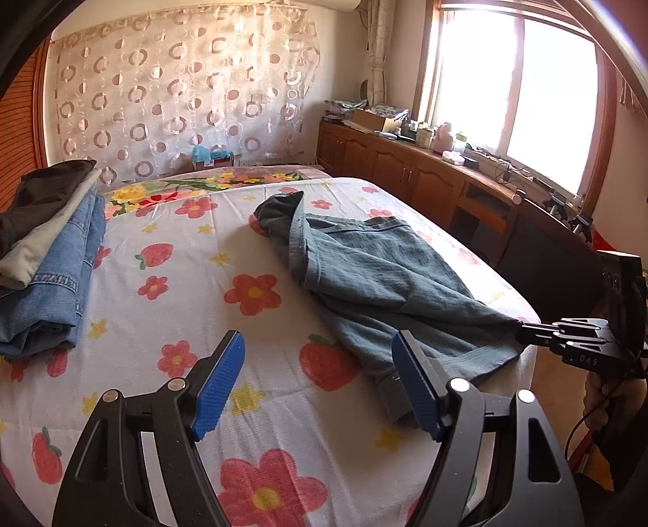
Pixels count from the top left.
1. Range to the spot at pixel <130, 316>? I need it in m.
Depth: 0.182 m.
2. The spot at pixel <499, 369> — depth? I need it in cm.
About 18.2 cm.
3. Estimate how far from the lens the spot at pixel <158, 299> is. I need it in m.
The depth is 0.203 m.
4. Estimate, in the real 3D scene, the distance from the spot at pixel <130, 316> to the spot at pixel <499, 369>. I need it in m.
Around 0.349 m, point to point.
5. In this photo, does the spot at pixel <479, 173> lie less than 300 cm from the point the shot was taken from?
Yes.
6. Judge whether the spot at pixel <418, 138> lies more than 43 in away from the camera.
Yes.
